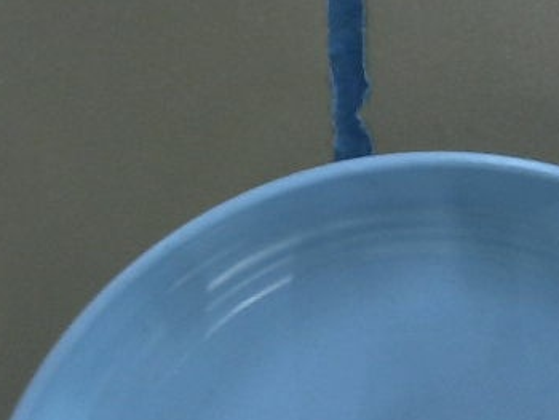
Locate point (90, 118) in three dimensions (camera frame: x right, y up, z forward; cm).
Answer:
(-4.8, 2.3, 19.0)

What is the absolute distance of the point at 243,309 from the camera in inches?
6.90

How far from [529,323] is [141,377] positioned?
0.294 ft

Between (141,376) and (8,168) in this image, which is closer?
(141,376)

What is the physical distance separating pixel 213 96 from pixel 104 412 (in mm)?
78

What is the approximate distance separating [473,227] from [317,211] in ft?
0.12

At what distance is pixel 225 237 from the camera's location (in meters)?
0.16

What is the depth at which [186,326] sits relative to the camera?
173 millimetres

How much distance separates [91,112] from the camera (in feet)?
0.62

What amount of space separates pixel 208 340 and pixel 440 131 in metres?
0.07

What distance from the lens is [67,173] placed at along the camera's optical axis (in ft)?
0.63

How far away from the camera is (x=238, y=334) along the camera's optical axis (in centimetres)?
17.7

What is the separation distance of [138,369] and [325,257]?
4.9 cm

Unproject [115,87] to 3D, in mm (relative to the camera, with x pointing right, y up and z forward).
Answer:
(-41, 31, 189)

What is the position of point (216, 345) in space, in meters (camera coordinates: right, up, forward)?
(-0.015, -0.032, 0.177)

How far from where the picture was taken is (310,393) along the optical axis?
17.8cm

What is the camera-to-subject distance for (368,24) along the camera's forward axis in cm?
17.8

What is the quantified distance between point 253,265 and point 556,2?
0.313ft

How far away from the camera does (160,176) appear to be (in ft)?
0.61

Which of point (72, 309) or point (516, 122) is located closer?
point (516, 122)
